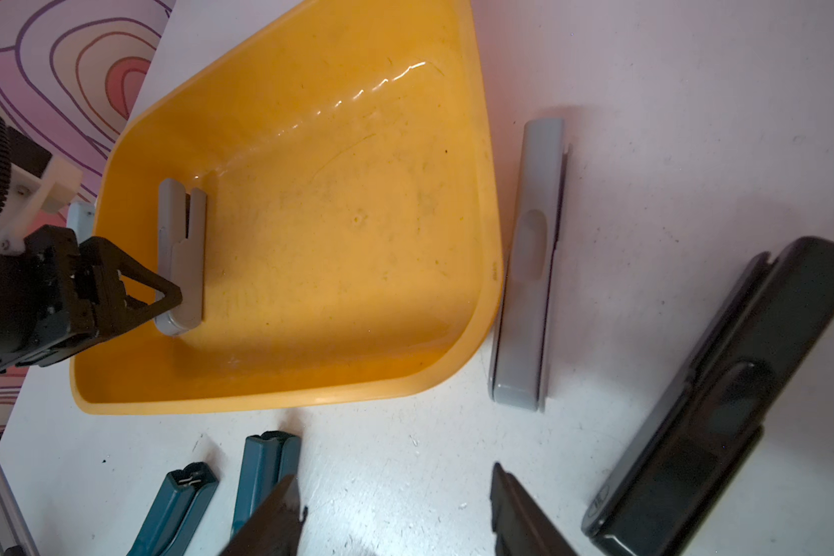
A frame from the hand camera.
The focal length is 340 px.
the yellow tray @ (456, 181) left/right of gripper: right
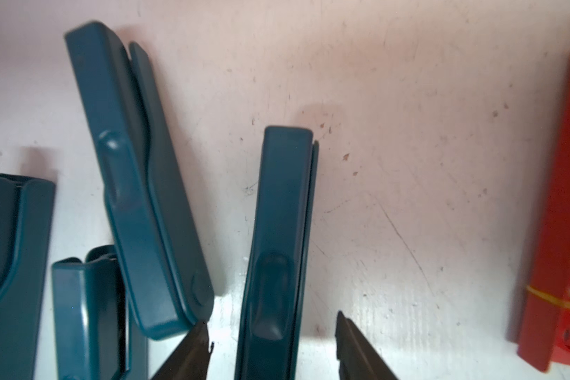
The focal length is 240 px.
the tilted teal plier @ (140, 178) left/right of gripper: left
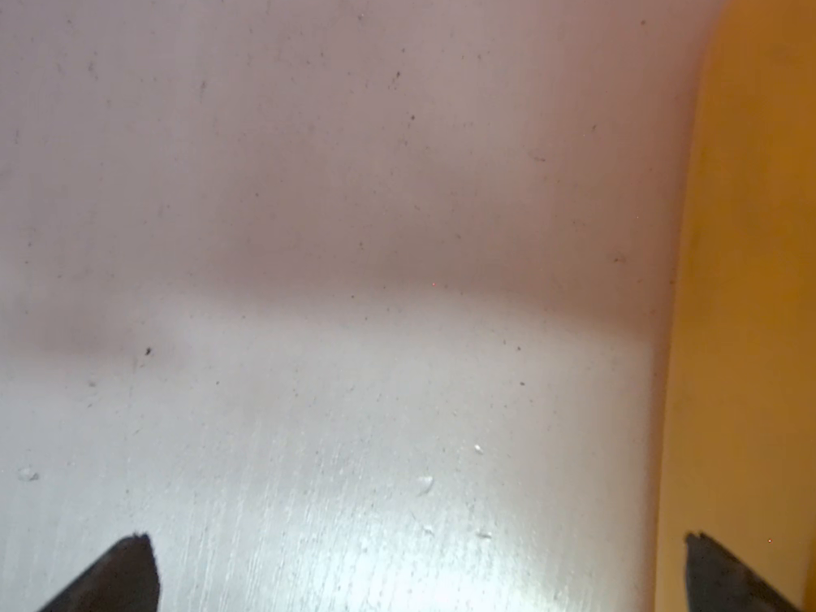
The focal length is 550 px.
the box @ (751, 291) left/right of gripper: right
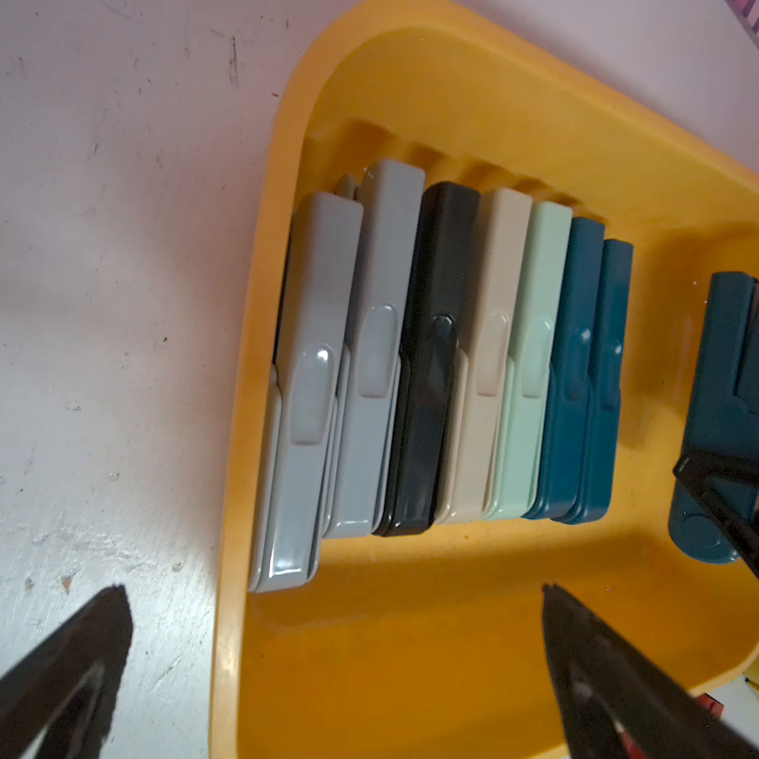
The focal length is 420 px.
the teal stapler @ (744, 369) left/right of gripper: right
